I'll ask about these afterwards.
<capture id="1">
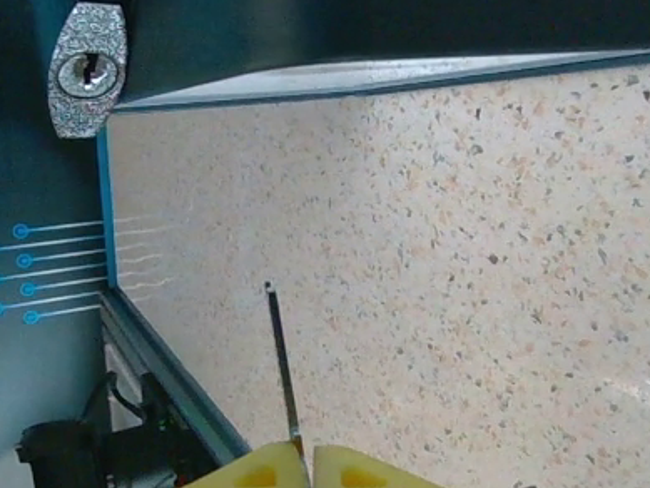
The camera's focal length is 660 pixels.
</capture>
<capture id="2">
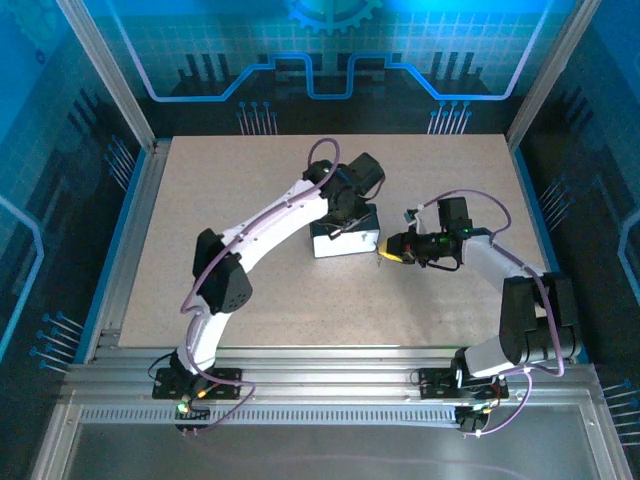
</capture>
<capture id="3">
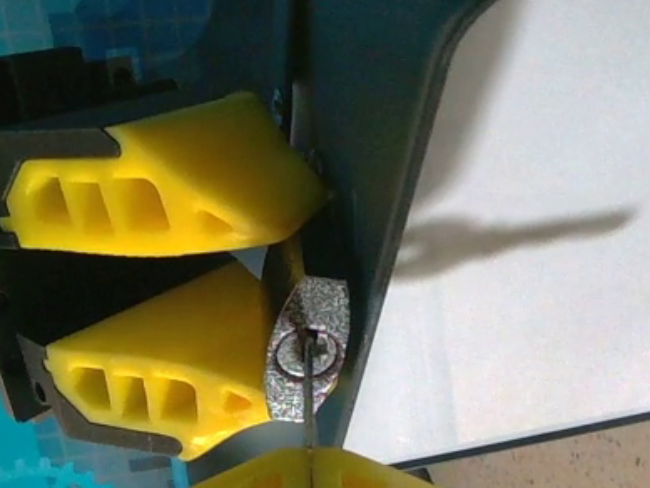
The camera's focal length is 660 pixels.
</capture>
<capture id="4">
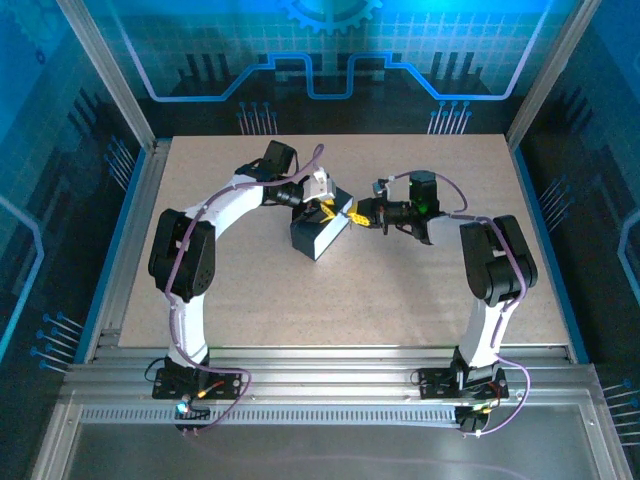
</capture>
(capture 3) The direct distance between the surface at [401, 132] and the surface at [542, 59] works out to 1.9 centimeters.
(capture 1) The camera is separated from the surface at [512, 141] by 20.6 centimeters.
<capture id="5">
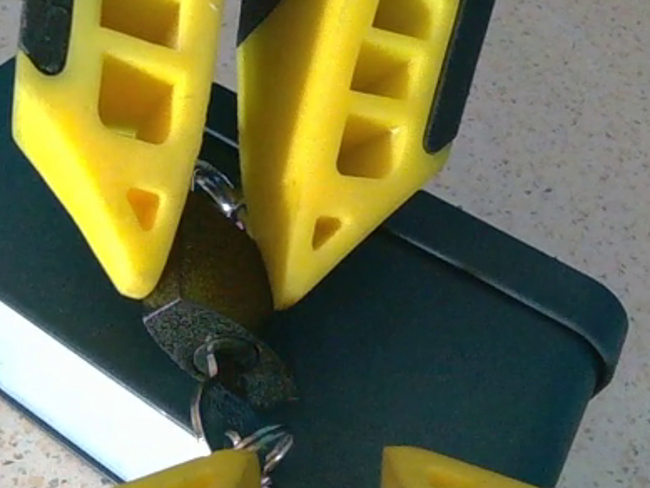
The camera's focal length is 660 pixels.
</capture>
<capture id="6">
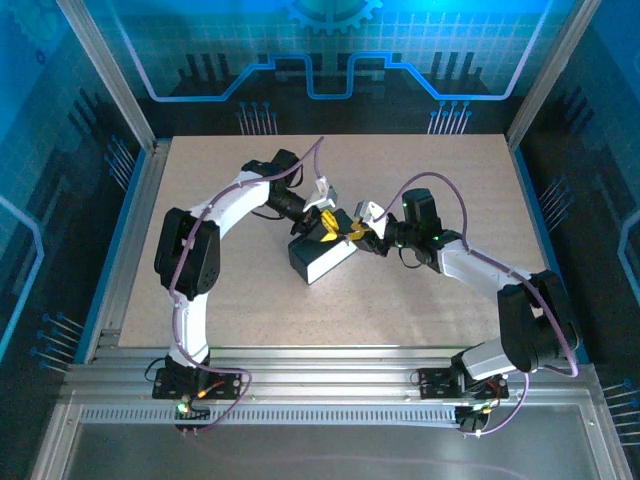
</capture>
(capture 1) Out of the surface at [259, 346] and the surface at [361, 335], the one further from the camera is the surface at [259, 346].
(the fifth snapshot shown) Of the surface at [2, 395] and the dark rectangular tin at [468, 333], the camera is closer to the dark rectangular tin at [468, 333].
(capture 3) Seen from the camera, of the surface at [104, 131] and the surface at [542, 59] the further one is the surface at [104, 131].
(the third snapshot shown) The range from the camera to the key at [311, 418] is 10.8 centimeters.
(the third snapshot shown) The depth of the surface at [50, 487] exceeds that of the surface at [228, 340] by 68.8 centimeters.
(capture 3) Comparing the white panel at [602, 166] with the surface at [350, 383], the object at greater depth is the surface at [350, 383].
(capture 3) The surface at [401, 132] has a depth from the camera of 8.4 centimeters.
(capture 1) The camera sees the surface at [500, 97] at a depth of 20.8 centimeters.
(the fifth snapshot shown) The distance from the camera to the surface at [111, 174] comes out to 8.9 centimeters.
